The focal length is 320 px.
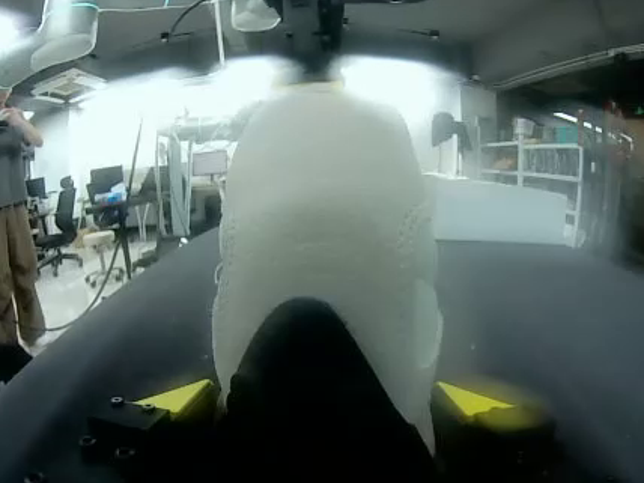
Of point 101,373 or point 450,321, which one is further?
point 450,321

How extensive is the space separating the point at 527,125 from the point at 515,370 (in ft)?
14.771

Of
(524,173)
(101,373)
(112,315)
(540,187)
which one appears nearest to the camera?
(101,373)

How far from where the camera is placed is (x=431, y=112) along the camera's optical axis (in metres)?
4.598

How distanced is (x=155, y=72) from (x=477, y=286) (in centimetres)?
509.0

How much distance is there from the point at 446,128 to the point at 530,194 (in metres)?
4.738

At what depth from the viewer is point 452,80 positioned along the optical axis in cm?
442.2

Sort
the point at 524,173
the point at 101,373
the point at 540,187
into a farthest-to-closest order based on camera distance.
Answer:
the point at 524,173 → the point at 540,187 → the point at 101,373

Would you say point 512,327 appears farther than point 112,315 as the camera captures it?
No

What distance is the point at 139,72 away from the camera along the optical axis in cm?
374.4

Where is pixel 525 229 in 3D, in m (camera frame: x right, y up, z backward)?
(0.359, 0.030, -0.479)

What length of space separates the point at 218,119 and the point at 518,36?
13.172 ft

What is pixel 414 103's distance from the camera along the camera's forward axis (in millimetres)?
4536

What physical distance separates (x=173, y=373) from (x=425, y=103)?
5.259 meters

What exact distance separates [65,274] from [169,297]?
3747 mm

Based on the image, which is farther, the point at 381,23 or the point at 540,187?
the point at 381,23

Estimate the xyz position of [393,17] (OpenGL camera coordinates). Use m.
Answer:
(0.976, 3.212, -3.601)

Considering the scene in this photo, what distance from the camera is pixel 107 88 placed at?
3743 mm

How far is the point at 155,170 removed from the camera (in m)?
1.916

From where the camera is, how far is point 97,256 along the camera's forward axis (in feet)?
11.025

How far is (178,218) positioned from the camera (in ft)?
6.983

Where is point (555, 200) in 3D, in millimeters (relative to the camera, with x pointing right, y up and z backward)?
(433, 89, -472)

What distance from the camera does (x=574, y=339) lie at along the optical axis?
0.165 m
